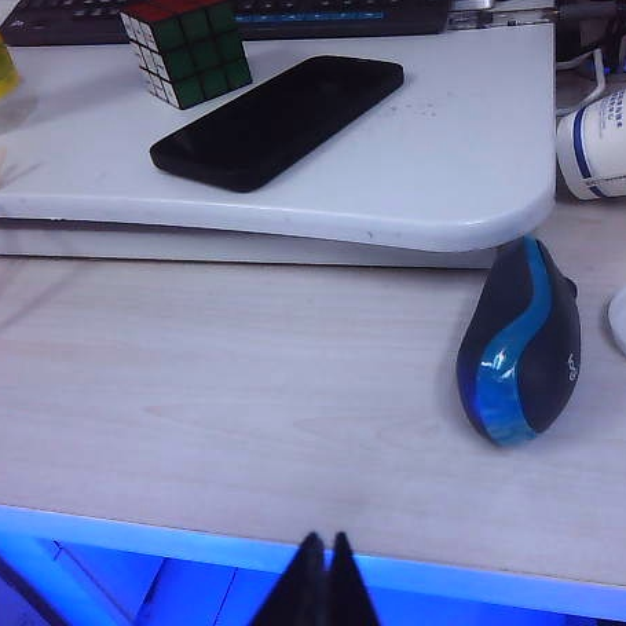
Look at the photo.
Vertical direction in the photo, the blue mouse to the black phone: up.
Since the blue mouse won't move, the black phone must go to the right in the image to meet it.
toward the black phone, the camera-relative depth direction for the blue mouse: farther
